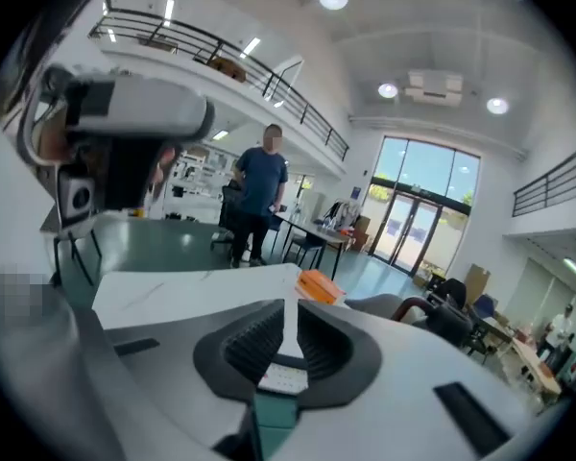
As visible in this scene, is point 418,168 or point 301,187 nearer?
point 418,168

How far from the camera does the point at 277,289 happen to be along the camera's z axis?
46.3 centimetres

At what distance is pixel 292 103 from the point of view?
8.889 feet

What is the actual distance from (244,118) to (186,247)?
2620mm

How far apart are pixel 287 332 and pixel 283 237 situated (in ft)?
9.521

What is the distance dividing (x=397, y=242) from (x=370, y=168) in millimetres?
2391

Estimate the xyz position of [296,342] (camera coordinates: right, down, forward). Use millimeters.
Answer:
(18, 259, 288)

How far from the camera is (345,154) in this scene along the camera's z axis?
14.584 feet

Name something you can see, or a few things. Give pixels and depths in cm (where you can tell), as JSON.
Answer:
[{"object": "remote control", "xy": [274, 375]}, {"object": "person", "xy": [261, 203], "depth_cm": 154.1}]

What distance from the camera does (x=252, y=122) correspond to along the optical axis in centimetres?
252.1

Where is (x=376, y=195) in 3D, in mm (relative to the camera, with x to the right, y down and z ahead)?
(2729, -1076, 3978)

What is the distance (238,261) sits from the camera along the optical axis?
1.960 m

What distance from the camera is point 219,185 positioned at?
9.300ft

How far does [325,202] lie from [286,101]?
3331 millimetres

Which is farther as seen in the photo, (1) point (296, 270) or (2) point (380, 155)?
(2) point (380, 155)

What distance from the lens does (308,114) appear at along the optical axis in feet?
9.992

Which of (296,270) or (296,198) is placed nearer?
(296,270)

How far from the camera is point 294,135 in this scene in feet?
9.733
